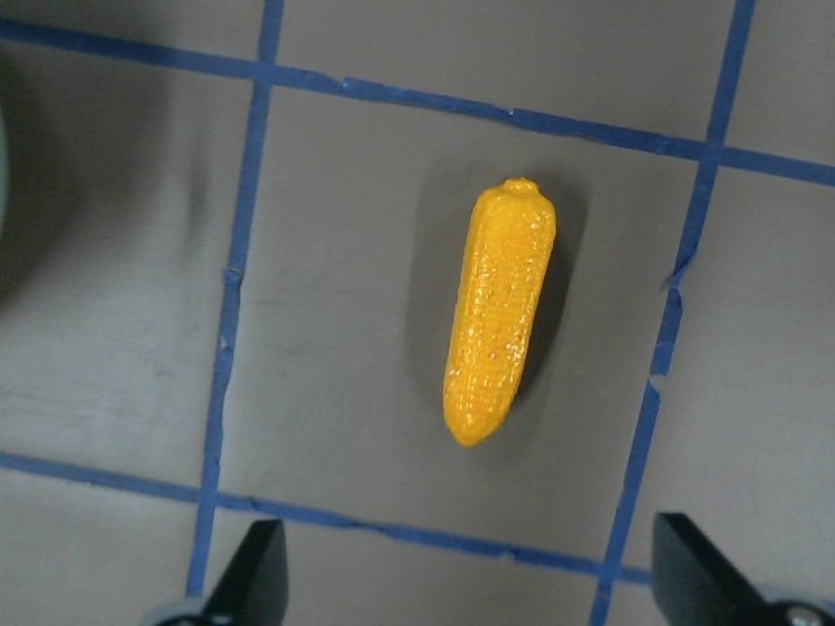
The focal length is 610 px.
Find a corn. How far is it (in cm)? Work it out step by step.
Pixel: (512, 235)
Endpoints: (460, 442), (525, 179)
Size in the image = sqrt((525 - 460)^2 + (442 - 179)^2) = 271 px
Physical size ≈ 13.6 cm
Depth = focal length * physical size / size in the image = 610 * 13.6 / 271 = 30.6 cm
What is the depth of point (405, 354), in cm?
33.4
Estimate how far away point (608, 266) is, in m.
0.32
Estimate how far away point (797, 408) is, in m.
0.33
